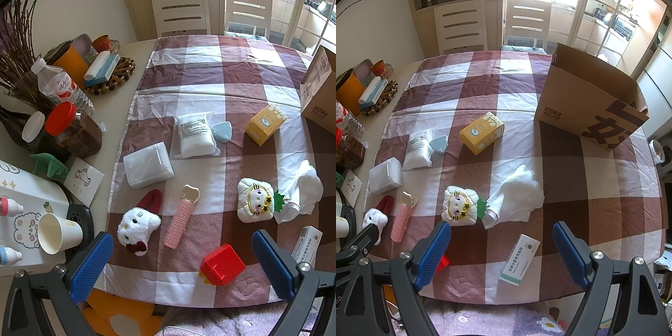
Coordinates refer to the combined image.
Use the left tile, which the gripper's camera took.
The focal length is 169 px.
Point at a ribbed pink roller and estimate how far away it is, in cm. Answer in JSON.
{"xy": [180, 219], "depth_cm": 28.0}
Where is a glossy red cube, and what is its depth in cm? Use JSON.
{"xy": [223, 264], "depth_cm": 22.5}
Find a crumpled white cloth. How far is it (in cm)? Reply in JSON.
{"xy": [304, 189], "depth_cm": 25.1}
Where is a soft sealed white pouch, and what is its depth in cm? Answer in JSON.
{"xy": [196, 135], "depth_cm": 29.0}
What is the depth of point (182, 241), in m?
0.278
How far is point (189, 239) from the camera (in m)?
0.277
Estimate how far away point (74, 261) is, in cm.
7.0
